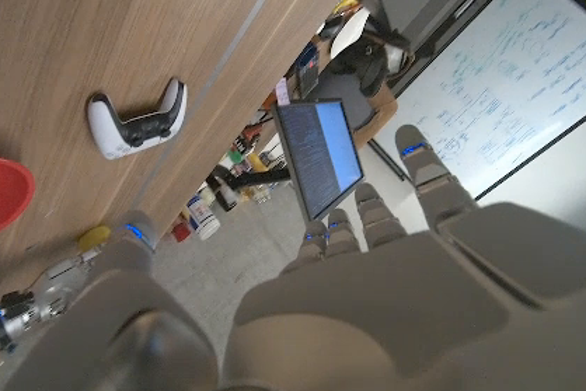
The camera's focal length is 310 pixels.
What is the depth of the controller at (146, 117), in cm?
47.3
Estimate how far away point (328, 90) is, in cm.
191.9
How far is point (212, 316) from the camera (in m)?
1.364
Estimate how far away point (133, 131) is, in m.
0.464
